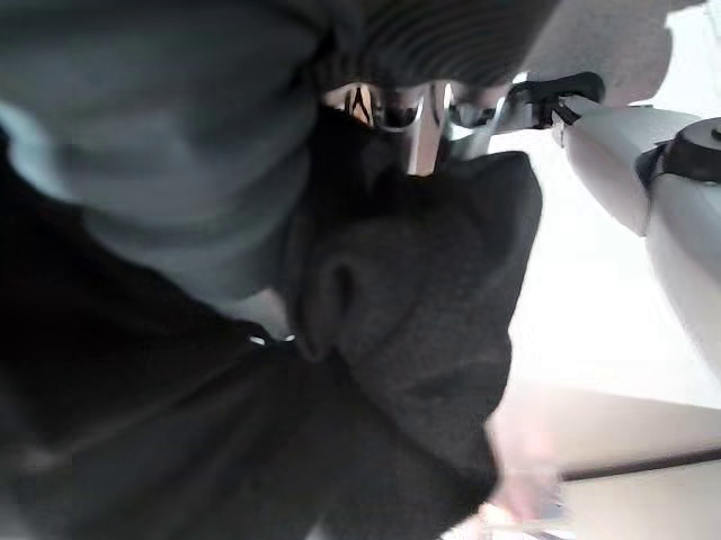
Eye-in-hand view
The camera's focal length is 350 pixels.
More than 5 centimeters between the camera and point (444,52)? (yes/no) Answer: yes
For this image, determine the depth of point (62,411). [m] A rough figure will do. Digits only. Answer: 0.08
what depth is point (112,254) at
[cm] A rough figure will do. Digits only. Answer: 9
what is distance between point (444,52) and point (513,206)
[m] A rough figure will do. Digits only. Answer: 0.04
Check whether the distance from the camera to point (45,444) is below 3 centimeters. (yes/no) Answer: no
